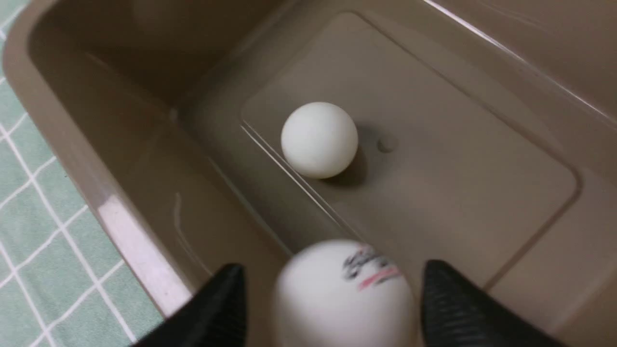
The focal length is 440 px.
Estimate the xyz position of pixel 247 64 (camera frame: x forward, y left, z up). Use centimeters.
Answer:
(28.1, 4.6, 7.5)

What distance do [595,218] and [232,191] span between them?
0.185 metres

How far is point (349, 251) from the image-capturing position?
9.9 cm

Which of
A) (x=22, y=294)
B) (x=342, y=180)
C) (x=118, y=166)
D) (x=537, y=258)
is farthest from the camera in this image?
(x=22, y=294)

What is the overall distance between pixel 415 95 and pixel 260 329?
15.6cm

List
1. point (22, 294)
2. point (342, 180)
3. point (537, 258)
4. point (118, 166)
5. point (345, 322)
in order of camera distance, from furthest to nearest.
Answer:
point (22, 294), point (342, 180), point (537, 258), point (118, 166), point (345, 322)

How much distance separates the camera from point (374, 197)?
0.231m

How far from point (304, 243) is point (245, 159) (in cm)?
6.4

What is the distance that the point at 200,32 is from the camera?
0.866ft

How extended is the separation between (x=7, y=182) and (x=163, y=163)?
157 mm

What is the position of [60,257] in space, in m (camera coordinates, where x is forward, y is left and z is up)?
(0.267, 0.156, -0.046)

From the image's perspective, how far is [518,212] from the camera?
0.213 meters

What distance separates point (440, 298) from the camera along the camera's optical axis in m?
0.097

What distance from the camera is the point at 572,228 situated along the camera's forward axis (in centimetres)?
20.5

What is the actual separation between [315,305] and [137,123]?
0.594 ft

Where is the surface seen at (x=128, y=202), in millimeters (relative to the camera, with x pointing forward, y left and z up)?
(162, 70, -8)

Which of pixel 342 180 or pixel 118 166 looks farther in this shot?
pixel 342 180

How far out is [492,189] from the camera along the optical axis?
21.9 centimetres

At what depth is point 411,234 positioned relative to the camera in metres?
0.220

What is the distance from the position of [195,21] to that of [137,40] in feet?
0.116

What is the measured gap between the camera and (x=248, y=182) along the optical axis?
25.2 cm

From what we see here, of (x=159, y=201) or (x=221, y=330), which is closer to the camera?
(x=221, y=330)

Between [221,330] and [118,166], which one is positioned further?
[118,166]
